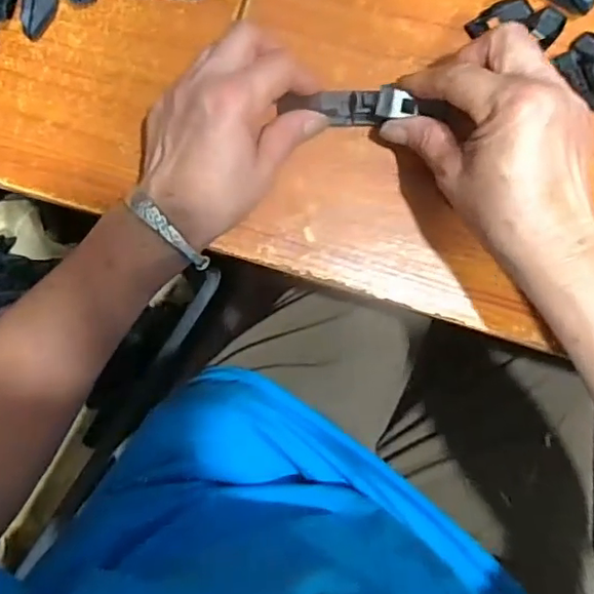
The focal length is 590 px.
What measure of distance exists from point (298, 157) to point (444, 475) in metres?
0.297

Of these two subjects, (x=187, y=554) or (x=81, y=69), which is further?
(x=81, y=69)

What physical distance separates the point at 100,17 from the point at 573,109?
28.9 centimetres

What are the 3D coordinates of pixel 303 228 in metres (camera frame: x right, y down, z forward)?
(0.003, -0.045, 0.367)

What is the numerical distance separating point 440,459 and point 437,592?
0.188 meters

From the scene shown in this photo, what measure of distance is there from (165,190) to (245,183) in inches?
1.70

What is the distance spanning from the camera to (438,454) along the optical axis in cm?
52.2

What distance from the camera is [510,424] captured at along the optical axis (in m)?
0.506

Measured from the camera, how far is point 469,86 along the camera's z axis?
11.66 inches

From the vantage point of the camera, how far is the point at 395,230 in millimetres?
368

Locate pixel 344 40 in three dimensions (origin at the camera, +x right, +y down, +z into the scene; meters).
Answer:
(0.030, -0.167, 0.366)

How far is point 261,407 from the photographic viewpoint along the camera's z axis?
0.432 metres

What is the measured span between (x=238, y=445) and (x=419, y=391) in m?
0.183

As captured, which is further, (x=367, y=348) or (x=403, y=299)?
(x=367, y=348)

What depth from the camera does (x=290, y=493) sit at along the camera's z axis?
1.398 ft

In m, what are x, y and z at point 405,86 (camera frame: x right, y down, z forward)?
(0.064, -0.127, 0.343)

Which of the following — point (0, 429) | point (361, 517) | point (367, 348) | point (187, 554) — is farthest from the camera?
point (367, 348)

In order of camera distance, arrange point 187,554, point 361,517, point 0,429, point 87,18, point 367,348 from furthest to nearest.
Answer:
point 367,348
point 361,517
point 87,18
point 187,554
point 0,429

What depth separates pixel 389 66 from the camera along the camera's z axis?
0.365m

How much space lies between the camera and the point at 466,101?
11.79 inches

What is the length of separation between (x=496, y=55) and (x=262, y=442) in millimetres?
289

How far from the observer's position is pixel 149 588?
28.4 centimetres

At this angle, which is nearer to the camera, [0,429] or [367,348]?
[0,429]
